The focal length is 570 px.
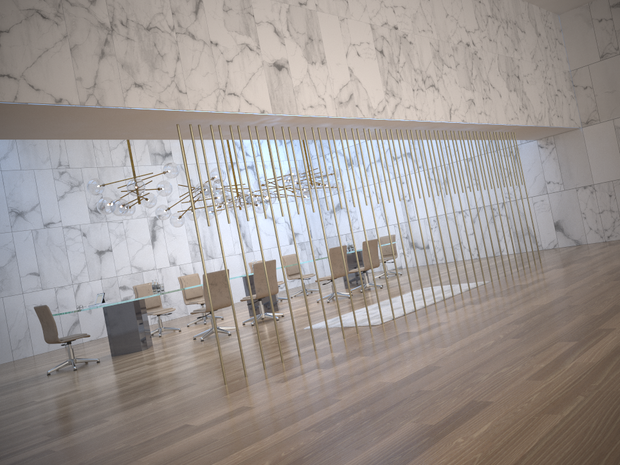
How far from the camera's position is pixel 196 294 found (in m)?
11.6

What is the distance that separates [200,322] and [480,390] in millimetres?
8646

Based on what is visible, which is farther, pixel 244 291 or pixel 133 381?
pixel 244 291

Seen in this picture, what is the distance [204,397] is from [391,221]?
11667 millimetres

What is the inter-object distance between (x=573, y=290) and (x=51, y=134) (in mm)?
5871

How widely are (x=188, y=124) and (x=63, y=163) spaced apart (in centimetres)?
794

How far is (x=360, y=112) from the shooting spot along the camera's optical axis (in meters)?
6.84

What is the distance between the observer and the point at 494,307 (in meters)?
6.63

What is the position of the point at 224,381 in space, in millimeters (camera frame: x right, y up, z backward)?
(-782, -1363, -5254)

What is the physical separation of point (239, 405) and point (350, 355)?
56.4 inches

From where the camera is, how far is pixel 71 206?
1234 centimetres

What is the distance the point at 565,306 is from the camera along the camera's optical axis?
5.85 m

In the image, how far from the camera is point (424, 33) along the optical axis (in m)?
8.19

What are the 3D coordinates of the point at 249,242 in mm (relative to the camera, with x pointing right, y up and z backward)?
(-1647, -263, -15638)

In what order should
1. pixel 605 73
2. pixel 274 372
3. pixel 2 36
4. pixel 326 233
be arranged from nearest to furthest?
pixel 2 36 → pixel 274 372 → pixel 605 73 → pixel 326 233

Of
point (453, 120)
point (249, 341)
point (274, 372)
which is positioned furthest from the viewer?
point (453, 120)

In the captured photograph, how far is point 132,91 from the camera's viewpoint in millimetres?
4722

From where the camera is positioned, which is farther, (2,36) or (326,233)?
(326,233)

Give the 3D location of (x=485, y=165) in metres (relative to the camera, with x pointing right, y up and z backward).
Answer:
(4.27, 1.63, -13.86)

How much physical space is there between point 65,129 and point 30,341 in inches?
310

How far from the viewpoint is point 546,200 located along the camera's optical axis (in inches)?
509

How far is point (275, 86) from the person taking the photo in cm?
590

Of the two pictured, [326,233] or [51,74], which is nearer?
[51,74]
